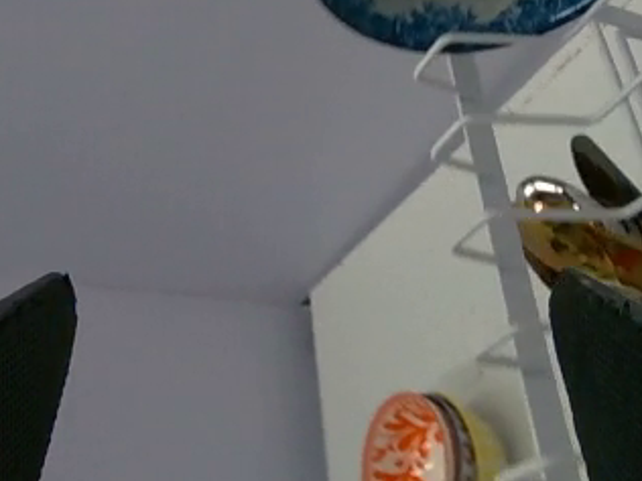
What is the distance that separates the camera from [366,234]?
2.962 feet

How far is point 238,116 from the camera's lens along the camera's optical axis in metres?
0.689

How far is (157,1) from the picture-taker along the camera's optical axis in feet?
1.841

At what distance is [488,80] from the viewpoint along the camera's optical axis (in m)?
0.672

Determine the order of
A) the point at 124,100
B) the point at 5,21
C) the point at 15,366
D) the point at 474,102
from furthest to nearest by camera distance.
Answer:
the point at 124,100 > the point at 5,21 > the point at 474,102 > the point at 15,366

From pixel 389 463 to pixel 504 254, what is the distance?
40.6 centimetres

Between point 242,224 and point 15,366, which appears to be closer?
point 15,366

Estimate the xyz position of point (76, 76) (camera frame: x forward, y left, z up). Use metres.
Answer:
(0.625, 0.194, 0.130)

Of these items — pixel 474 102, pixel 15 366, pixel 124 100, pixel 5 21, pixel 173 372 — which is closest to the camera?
pixel 15 366

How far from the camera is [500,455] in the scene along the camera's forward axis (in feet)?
2.027

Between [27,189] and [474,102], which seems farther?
[27,189]

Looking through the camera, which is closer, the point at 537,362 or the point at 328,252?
the point at 537,362

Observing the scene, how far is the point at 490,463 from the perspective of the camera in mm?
605

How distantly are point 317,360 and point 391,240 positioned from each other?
0.210 m

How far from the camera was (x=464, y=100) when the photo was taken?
1.003 ft

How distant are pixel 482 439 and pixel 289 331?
0.472 metres

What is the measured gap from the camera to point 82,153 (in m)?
0.717

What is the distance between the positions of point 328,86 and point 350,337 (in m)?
0.336

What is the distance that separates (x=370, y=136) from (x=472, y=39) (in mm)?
446

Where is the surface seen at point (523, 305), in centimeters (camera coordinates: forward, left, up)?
(27.8, -7.0, -2.2)

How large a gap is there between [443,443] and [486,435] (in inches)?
1.69

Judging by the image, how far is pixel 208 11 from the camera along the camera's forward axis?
0.574 m

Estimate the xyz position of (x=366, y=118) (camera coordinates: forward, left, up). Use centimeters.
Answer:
(70.7, -4.1, 10.9)
